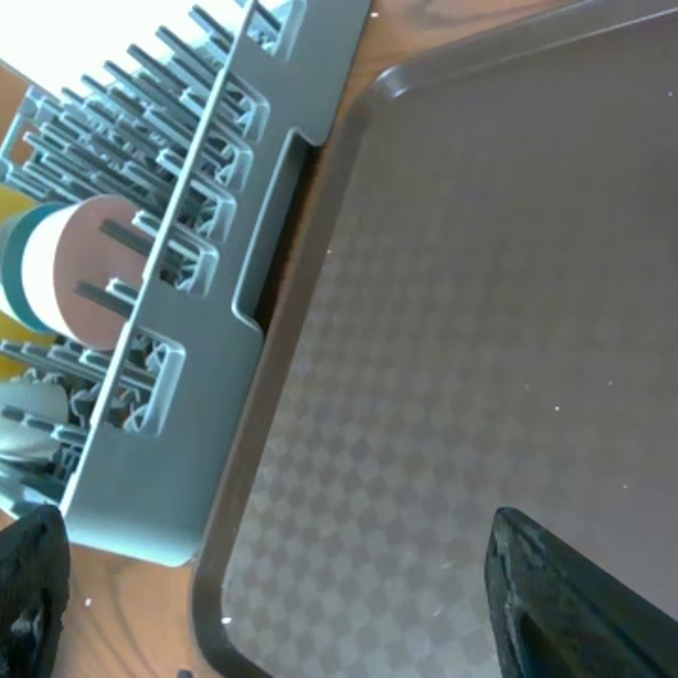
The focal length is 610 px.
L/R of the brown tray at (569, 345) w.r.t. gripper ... right
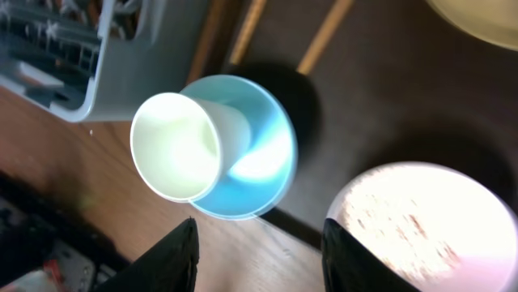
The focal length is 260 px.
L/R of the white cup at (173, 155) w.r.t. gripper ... left
